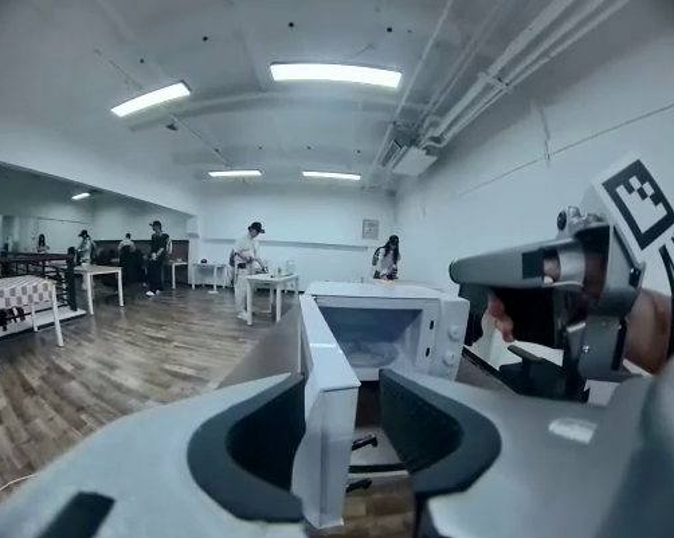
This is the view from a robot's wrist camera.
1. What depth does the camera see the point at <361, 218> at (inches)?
approximately 212.3 inches
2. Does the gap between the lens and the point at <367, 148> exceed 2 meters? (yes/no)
yes
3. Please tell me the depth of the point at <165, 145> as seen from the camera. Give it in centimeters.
approximately 316.1 centimeters
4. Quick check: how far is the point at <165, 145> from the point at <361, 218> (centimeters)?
approximately 499.8 centimeters
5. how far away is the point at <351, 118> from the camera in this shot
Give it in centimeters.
approximately 289.8 centimeters
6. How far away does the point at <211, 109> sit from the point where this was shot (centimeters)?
approximately 243.0 centimeters
